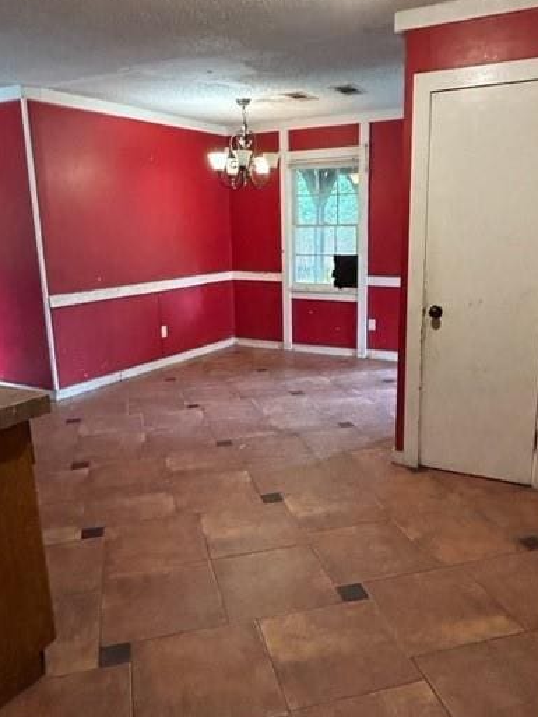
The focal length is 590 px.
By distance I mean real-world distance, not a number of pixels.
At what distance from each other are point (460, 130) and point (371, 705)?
258cm

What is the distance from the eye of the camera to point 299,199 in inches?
254

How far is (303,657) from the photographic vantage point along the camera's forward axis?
6.38 feet

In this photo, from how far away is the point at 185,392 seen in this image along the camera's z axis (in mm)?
5197

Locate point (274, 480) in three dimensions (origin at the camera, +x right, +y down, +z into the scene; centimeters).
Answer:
(3, 69, 333)

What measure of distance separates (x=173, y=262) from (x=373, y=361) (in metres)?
2.31

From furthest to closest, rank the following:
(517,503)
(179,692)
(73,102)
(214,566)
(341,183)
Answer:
(341,183)
(73,102)
(517,503)
(214,566)
(179,692)

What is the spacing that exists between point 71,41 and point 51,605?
304cm

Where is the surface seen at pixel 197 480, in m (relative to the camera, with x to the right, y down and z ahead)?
(-0.40, 0.69, 3.36)

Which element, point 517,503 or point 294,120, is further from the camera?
point 294,120

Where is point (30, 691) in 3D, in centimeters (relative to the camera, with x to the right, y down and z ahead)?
(-74, 103, 183)

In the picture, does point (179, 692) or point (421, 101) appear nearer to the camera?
point (179, 692)

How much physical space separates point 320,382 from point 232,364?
1.20 metres

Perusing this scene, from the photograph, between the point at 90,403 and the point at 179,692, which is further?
the point at 90,403

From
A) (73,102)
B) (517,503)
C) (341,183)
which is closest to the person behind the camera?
(517,503)

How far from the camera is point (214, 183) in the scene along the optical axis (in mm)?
6595

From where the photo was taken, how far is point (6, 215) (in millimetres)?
4886

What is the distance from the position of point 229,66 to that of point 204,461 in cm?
263

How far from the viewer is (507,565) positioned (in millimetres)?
2425

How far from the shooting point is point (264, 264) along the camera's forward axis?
6.76 meters

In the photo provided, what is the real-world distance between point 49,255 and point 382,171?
324 centimetres

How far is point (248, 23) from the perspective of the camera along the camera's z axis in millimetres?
3135

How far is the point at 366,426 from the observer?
418 cm
